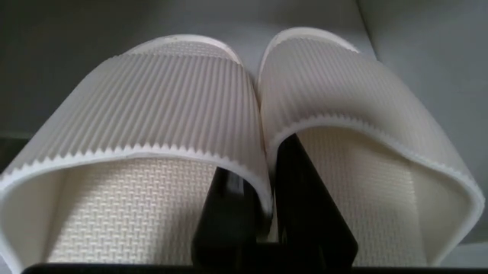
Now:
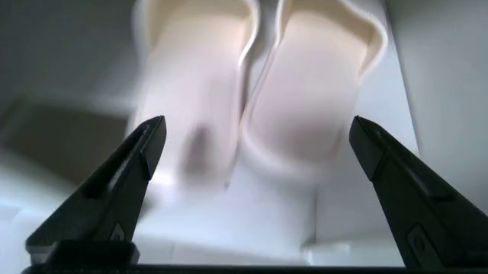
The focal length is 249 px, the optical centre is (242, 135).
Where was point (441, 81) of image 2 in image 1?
[429, 90]
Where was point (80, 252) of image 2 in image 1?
on the gripper
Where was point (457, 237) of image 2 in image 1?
on the gripper
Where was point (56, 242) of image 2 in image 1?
on the gripper
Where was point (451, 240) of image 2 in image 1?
on the gripper
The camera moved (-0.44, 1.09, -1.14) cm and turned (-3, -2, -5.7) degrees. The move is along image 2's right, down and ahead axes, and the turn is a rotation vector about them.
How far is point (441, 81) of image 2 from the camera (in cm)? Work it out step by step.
Match in image 1: (429, 90)
Lens distortion: small
With the camera's turn undone = (429, 90) rotated by (3, 2, 5.7) degrees = (449, 95)
Disparity in y = 95 − 81 = 14 px
Pixels from centre = 95 − 135 = -40 px
Depth = (focal length × move down − pixels from centre × move ahead) / disparity = (249 × 1.09 − (-40) × (-1.14)) / 14 = (271.41 − 45.6) / 14 = 225.81 / 14 = 16.1 cm
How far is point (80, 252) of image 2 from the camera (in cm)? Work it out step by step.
Match in image 1: it moves with the camera, so can't triangulate
Depth ≈ 5.8 cm
